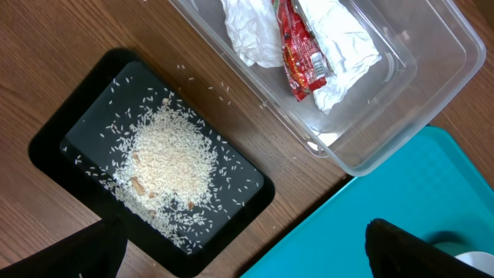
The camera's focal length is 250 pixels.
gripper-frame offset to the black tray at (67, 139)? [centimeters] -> left: 24.7, down: 7.7, forward: 23.4
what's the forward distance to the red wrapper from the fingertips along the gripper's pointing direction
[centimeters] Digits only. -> 25.6
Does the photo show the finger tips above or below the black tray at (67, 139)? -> below
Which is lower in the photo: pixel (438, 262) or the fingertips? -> pixel (438, 262)
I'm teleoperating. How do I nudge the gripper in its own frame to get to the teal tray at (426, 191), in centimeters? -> right: 27.6, down: 16.9, forward: 23.9
